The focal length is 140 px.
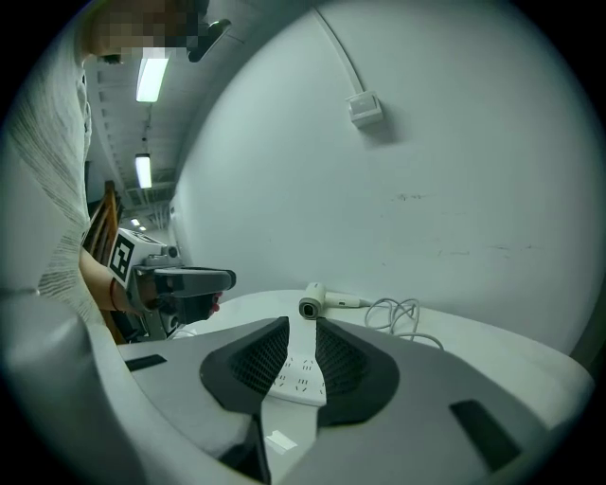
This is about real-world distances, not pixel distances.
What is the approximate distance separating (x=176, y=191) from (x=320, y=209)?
3.113 metres

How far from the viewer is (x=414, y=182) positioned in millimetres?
294

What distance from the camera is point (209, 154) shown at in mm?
952

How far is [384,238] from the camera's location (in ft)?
1.236

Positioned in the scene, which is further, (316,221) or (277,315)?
(316,221)

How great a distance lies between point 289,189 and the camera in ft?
1.794

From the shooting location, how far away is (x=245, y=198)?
2.436 ft

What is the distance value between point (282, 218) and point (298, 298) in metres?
0.340

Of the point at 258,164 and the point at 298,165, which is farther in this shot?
the point at 258,164

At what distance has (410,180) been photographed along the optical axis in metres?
0.298

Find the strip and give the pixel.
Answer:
[306, 379]

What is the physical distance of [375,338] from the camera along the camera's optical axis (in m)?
0.067

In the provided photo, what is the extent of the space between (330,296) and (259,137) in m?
0.751

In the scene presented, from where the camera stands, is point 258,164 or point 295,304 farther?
point 258,164

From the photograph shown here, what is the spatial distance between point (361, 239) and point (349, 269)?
0.114 meters

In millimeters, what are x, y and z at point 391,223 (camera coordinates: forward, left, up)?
(356, -248, 59)

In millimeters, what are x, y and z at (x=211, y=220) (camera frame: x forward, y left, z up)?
(1134, 805, 215)

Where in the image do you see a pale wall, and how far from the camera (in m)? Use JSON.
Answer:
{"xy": [427, 170], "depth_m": 0.265}

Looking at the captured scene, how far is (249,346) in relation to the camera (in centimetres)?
6.4
